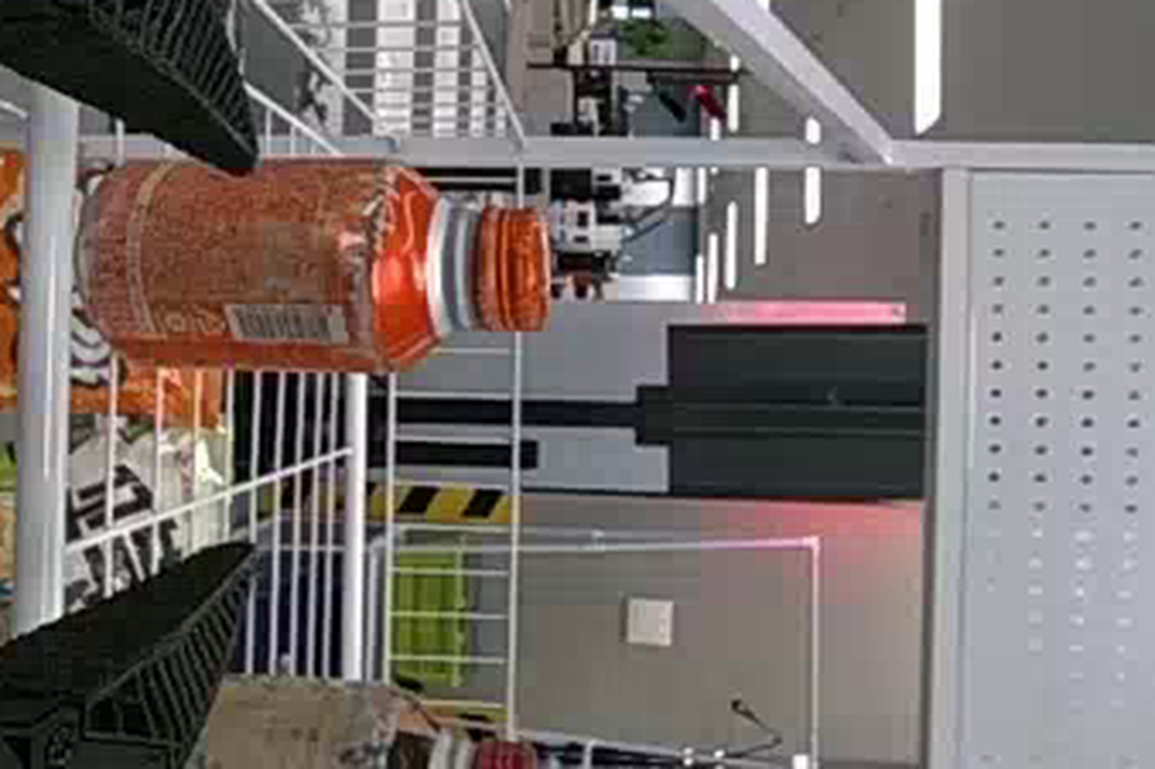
Input: Quick check: width of the orange bottle in inches? Format: JSON
Output: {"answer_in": 2.4}
Input: Need to know how long the orange bottle is before moving on. [inches] Format: JSON
Output: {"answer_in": 5.2}
